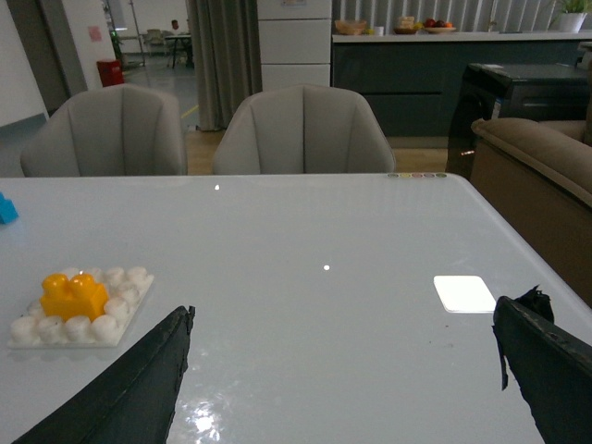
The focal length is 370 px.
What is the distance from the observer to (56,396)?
37.5 centimetres

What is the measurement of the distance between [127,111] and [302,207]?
0.60m

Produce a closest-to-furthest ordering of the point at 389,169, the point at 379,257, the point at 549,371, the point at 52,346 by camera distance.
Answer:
the point at 549,371 → the point at 52,346 → the point at 379,257 → the point at 389,169

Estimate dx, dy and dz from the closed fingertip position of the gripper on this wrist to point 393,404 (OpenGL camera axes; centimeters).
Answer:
(8.8, -15.4, -26.2)

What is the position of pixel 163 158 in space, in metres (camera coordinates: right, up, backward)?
(-0.345, 0.176, -0.953)

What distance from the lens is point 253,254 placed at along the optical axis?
0.60m

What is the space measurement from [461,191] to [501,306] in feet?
2.49

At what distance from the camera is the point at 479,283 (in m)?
0.52

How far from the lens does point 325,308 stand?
0.48 metres

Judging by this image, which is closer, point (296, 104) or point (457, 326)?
point (457, 326)

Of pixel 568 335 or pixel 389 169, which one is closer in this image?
pixel 568 335

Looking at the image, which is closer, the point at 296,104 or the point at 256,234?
the point at 256,234

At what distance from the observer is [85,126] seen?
3.297 feet

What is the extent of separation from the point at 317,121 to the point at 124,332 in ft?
2.30

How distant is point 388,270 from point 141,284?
0.36m

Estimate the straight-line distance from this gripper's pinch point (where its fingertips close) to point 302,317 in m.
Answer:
0.38

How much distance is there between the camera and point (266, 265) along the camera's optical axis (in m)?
0.57

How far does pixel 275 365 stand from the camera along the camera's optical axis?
1.333 ft

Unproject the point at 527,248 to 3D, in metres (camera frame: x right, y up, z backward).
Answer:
(0.378, -0.036, -0.597)

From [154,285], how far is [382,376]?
1.101ft

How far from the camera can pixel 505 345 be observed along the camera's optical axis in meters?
0.10

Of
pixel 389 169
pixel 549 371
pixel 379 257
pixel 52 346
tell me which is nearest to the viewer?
pixel 549 371

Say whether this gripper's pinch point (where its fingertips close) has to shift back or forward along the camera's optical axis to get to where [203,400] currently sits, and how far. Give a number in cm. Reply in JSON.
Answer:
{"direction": "forward", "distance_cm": 26.9}

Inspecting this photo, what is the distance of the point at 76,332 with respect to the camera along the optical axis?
1.399 feet

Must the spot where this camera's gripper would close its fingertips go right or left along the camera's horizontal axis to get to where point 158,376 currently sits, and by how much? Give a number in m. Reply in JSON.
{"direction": "left", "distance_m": 0.038}

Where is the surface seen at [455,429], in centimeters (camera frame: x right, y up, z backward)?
(14.8, -18.9, -33.9)

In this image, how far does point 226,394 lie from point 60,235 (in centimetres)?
48.5
